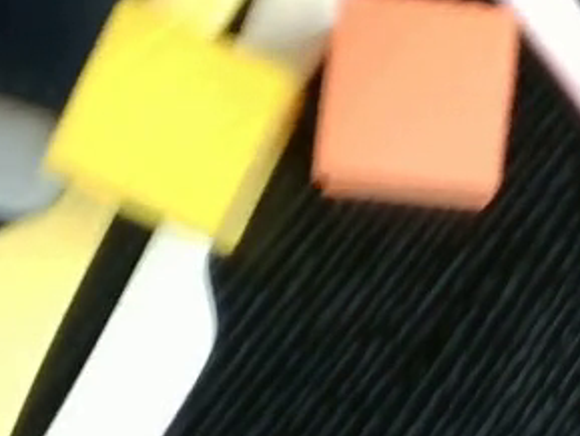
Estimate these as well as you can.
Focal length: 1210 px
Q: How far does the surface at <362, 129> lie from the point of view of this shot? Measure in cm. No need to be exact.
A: 25 cm
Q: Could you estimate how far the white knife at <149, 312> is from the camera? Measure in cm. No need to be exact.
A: 28 cm
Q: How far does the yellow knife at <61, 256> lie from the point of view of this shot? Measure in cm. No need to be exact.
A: 29 cm
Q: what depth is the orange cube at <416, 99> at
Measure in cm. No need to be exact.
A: 25 cm
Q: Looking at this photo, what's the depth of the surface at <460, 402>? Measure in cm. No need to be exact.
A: 27 cm
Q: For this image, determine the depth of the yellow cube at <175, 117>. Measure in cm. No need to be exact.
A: 25 cm
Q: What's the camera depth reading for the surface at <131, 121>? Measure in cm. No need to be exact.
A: 25 cm
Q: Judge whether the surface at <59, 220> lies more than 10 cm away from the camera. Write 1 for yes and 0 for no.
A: 1
